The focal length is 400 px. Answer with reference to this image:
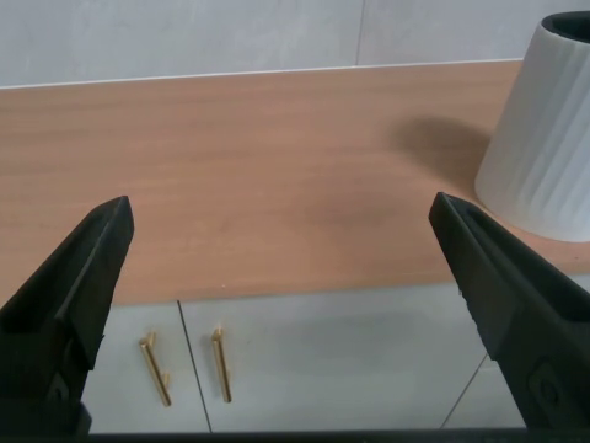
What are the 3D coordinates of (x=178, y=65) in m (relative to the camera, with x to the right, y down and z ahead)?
(-0.250, -0.335, 0.844)

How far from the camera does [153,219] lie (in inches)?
18.21

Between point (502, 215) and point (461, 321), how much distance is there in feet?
0.45

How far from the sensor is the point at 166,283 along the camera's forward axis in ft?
1.26

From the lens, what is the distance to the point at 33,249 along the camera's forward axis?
414 millimetres

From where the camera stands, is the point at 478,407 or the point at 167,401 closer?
the point at 167,401

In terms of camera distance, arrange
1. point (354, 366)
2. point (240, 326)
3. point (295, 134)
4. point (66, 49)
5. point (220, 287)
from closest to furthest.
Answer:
point (220, 287) → point (240, 326) → point (354, 366) → point (295, 134) → point (66, 49)

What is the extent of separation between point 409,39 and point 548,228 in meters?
0.59

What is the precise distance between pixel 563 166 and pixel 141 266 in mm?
438

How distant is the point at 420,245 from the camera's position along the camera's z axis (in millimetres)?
446

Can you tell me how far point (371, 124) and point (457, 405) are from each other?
1.616ft

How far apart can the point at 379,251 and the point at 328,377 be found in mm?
232

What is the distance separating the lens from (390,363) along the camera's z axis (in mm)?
560

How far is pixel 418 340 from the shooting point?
0.53 m

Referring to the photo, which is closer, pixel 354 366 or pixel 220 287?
pixel 220 287

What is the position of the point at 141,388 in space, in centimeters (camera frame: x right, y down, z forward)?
(-21.1, 23.0, 53.0)

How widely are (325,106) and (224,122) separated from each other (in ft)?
0.64

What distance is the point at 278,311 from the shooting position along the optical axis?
444 mm

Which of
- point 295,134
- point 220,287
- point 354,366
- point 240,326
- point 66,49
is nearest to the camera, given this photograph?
point 220,287

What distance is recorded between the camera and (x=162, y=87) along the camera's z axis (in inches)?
32.15

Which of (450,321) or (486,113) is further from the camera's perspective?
(486,113)

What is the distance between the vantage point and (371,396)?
630 millimetres

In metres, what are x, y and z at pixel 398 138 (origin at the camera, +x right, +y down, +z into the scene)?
(0.162, -0.131, 0.653)
